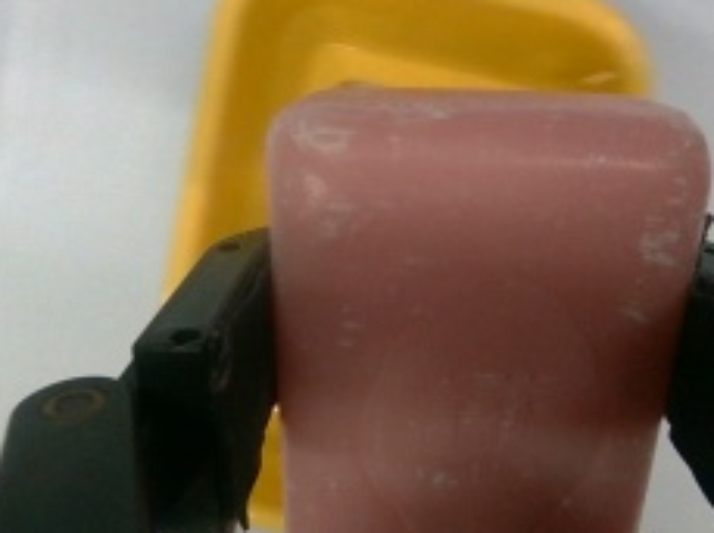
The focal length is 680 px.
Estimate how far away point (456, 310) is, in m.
0.07
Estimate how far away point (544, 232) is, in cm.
7.3
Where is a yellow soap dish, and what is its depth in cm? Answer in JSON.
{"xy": [347, 10], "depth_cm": 15.4}
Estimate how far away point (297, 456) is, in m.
0.09
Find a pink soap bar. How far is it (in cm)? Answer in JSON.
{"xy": [491, 213], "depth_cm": 7.2}
